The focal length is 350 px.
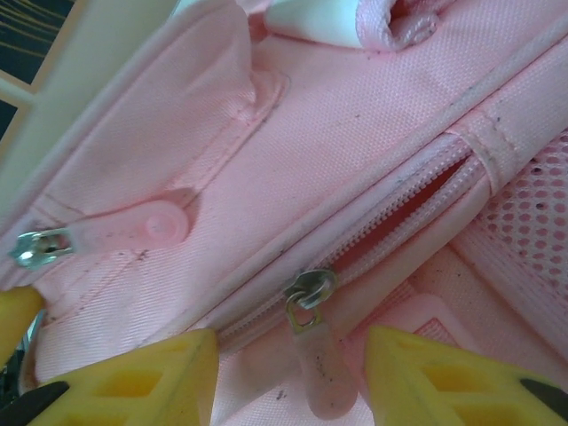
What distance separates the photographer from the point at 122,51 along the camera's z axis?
61.9cm

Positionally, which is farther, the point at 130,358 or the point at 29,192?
the point at 29,192

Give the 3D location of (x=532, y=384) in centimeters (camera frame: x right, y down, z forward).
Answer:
(4.4, 3.0, 6.1)

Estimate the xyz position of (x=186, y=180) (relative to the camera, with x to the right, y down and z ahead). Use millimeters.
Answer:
(-30, -11, 108)

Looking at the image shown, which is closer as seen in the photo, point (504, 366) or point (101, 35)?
point (504, 366)

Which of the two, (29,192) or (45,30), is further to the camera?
(45,30)

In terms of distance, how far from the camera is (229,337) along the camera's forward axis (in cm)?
9.3

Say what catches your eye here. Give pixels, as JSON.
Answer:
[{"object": "zipper track", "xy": [417, 200]}]

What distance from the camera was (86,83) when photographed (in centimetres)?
60.4

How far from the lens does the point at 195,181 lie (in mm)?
108

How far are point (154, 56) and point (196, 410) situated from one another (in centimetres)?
8.8

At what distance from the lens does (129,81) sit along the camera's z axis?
93 millimetres

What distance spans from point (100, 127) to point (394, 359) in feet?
0.31

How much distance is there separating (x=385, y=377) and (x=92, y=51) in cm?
70.1

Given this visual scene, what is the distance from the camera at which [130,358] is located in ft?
0.24

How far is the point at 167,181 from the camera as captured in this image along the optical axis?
0.11m

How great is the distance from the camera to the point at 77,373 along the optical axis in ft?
0.22
